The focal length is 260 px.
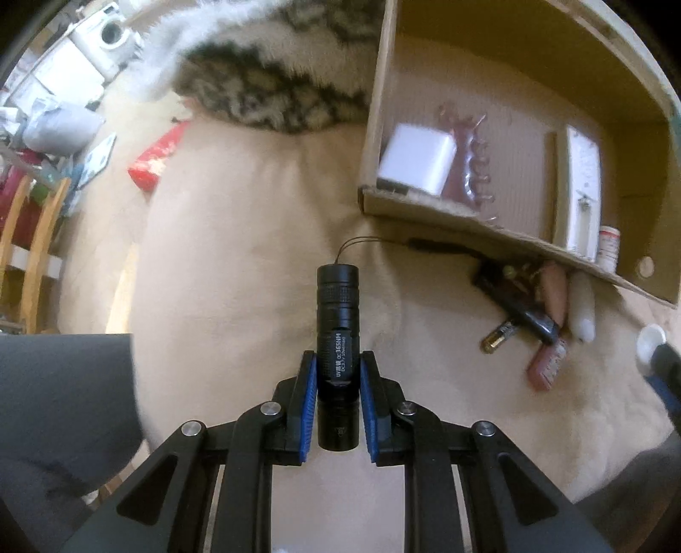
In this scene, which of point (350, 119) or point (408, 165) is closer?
point (408, 165)

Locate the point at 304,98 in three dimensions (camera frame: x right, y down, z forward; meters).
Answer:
(-0.024, -0.139, 0.153)

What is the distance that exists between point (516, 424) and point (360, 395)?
126 mm

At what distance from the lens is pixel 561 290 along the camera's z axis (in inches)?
5.35

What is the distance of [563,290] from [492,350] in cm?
7.4

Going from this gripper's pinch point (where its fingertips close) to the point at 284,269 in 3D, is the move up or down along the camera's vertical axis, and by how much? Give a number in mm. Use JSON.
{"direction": "up", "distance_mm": 46}

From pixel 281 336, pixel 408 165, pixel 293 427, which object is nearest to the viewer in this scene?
pixel 293 427

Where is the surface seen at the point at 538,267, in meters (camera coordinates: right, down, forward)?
(0.134, -0.014, 0.139)

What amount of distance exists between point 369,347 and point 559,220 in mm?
165

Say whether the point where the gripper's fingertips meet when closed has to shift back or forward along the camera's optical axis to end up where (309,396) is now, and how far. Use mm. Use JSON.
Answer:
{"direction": "back", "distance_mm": 45}

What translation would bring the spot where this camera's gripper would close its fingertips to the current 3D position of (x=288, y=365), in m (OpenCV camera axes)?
(-0.028, 0.009, 0.013)

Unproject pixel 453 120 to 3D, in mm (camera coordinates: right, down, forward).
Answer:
(82, -120, 145)

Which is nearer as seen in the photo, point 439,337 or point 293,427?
point 293,427

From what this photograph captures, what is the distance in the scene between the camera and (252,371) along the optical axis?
0.144 metres

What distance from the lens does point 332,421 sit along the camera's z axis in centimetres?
10.0

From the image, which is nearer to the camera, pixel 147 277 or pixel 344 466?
pixel 344 466

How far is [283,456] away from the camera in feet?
0.205

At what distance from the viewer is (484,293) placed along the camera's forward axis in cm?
14.7

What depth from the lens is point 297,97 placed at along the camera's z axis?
0.153 m

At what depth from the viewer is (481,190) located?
0.501ft

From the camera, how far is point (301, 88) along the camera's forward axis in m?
0.145

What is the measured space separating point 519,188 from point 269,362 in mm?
208

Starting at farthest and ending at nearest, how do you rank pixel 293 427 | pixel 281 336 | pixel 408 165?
pixel 281 336 → pixel 408 165 → pixel 293 427

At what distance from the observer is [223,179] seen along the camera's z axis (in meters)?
0.168

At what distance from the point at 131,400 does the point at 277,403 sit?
0.157 meters

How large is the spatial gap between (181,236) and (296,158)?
3.90 inches

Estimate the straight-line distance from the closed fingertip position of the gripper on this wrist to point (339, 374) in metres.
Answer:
0.028
